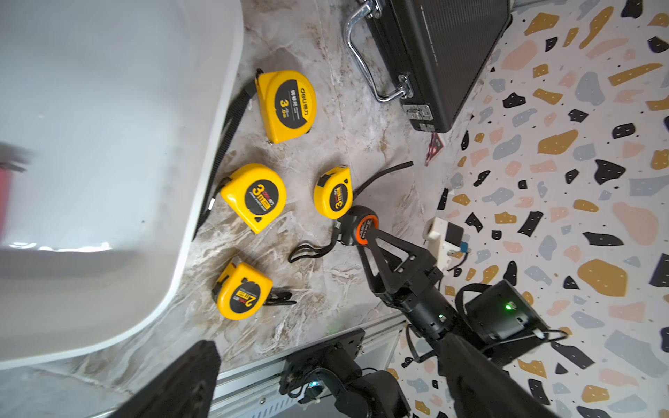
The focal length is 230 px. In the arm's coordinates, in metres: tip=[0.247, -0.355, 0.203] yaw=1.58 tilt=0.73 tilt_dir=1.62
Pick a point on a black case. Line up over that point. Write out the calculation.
Black case: at (452, 54)
Where the gripper would land: (201, 210)
Gap right in the picture ≈ 0.300 m
Gap up in the picture ≈ 0.133 m
Picture right, in the arm's axes = (cos(yaw), sin(yaw)) = (cos(1.58), sin(1.58)) = (-0.009, 1.000)
Picture up, in the arm's axes = (-sin(yaw), cos(yaw)) = (-1.000, -0.009)
Move = gap right * picture right + gap up * picture up = 0.300 * (-0.009, 1.000) + 0.133 * (-1.000, -0.009) = (-0.136, 0.299) m
New position = tip + move = (0.247, -0.355) + (-0.136, 0.299) = (0.111, -0.056) m
Distance to move = sqrt((-0.136)^2 + 0.299^2) = 0.328 m
Lined up to begin with (within 0.02 m)? 0.328 >= 0.02, so no
